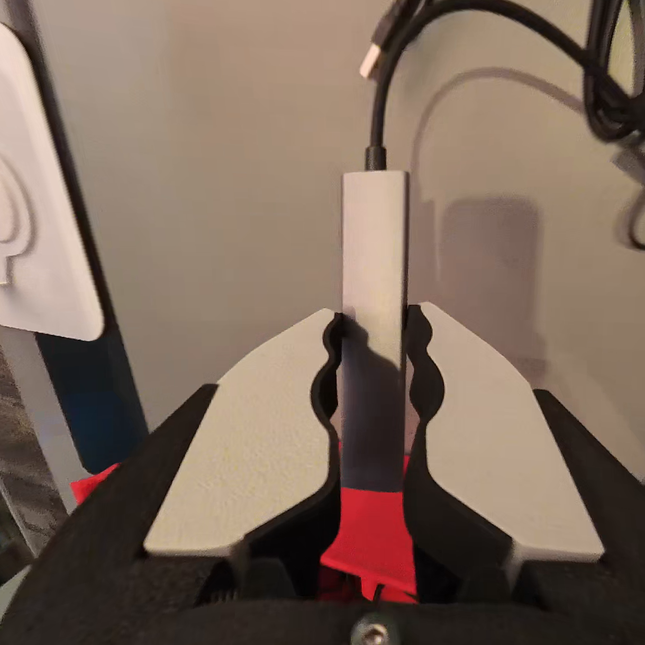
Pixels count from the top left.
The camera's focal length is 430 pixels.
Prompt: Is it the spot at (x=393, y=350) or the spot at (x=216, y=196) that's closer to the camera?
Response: spot at (x=393, y=350)

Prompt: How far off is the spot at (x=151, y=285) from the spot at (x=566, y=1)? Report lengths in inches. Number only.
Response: 11.8

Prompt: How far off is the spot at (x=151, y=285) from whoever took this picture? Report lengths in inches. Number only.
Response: 13.3

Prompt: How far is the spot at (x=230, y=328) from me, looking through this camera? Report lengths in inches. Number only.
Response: 12.4

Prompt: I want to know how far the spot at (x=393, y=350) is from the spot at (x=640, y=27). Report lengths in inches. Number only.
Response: 6.3

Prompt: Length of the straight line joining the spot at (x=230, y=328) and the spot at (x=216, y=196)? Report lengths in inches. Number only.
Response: 3.5

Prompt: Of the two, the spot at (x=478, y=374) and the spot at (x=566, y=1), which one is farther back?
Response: spot at (x=566, y=1)

